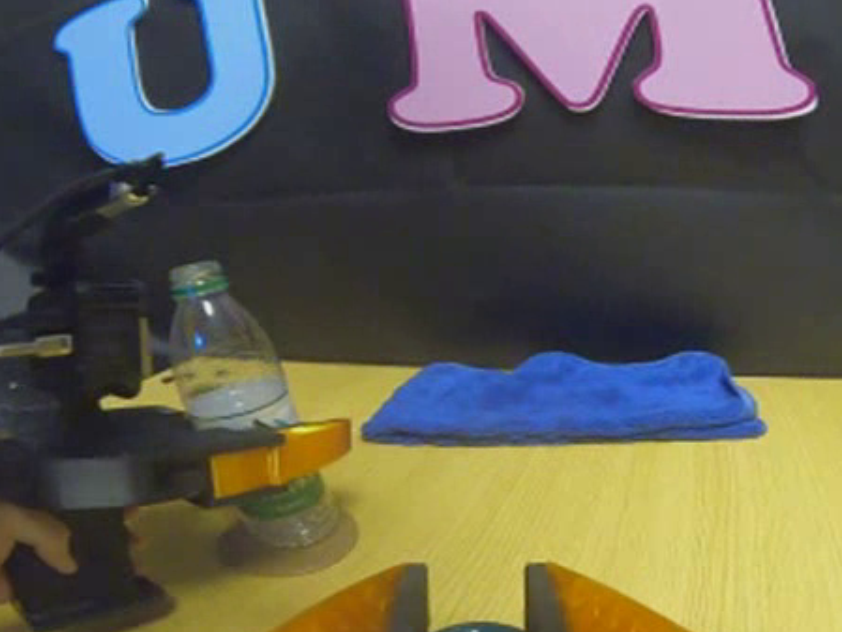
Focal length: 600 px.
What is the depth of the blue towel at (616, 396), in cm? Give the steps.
True size ≈ 35.6 cm
Opposite edges: (388, 400), (750, 395)
Size in pixels = √((750 - 388)² + (400 - 395)²) = 362 px
Distance = focal length × true size / size in pixels = 600 × 35.6 / 362 = 59.0 cm
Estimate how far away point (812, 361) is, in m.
0.57
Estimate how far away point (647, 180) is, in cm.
52.0
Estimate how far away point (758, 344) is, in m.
0.58
